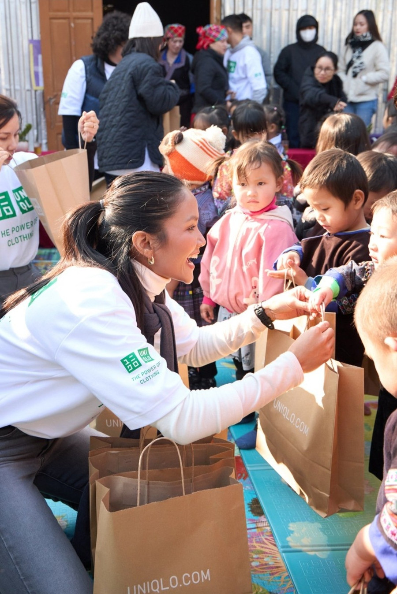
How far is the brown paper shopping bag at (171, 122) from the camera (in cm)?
457.8
